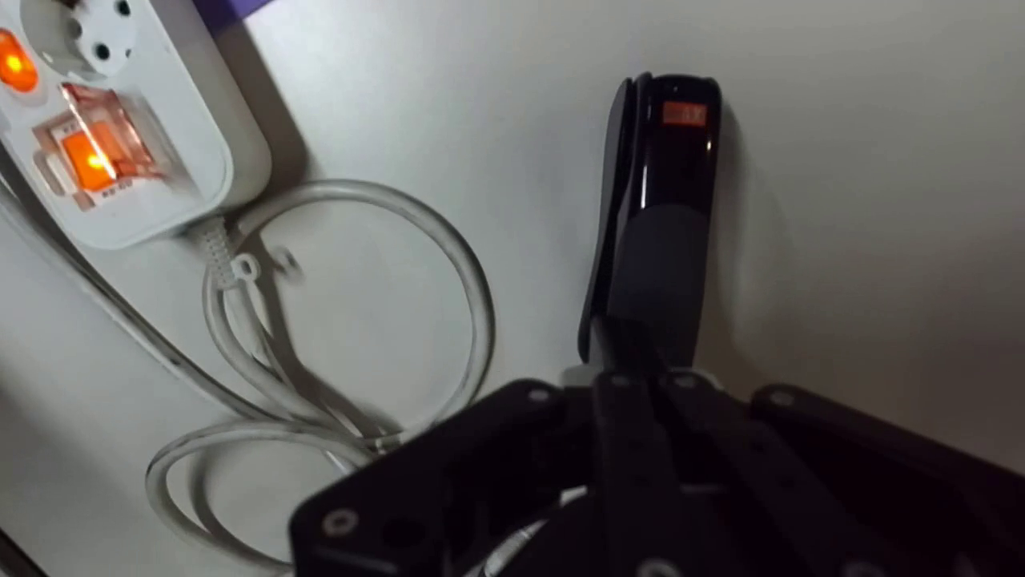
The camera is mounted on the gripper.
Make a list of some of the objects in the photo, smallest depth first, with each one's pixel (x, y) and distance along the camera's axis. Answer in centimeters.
1. black stapler: [662, 147], 20.6 cm
2. white power strip: [126, 119], 21.1 cm
3. white power cable: [234, 326], 27.0 cm

